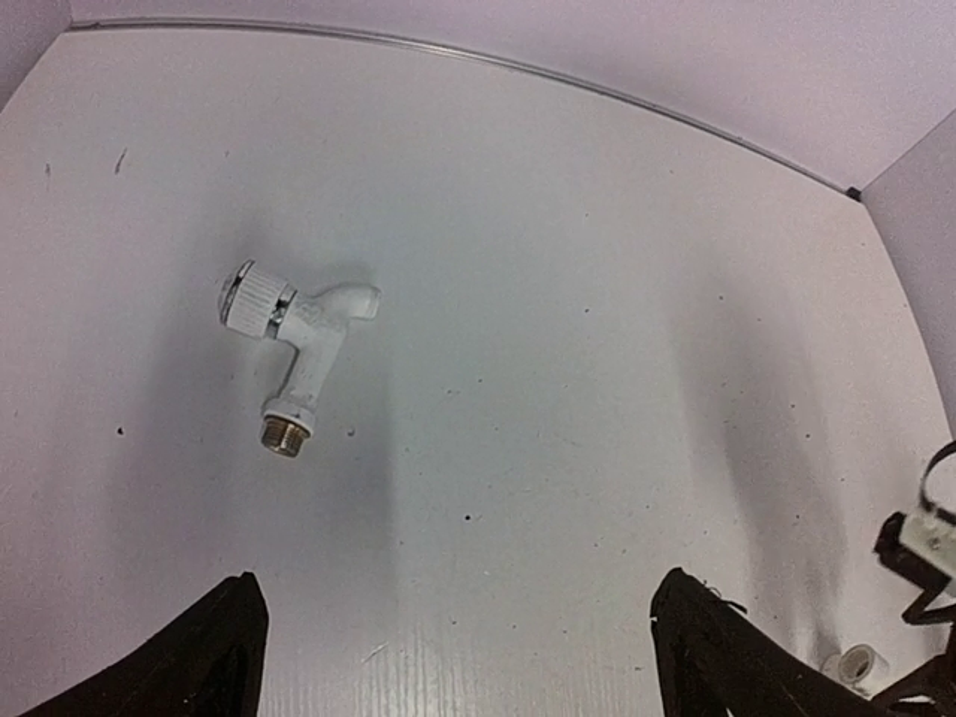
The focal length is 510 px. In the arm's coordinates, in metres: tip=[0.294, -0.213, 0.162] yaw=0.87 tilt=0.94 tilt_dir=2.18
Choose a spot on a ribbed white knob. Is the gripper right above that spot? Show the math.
Ribbed white knob: pixel (250, 298)
Spot straight below the gripper: (360, 588)
Error right in the picture ≈ -0.072 m
Error up in the picture ≈ 0.138 m
Picture right, in the arm's axes = (cos(yaw), sin(yaw)) = (cos(0.87), sin(0.87)) = (0.645, 0.764)
Picture up, in the arm's axes = (-sin(yaw), cos(yaw)) = (-0.764, 0.645)
Move = error right · picture right + error up · picture up = -0.072 · (0.645, 0.764) + 0.138 · (-0.764, 0.645) = (-0.152, 0.034) m
Target = tip + move = (0.294, -0.213) + (-0.152, 0.034) = (0.142, -0.179) m
Length of the move = √((-0.152)² + 0.034²) = 0.156 m
Lined up (within 0.02 m)? 0.156 ≥ 0.02, so no
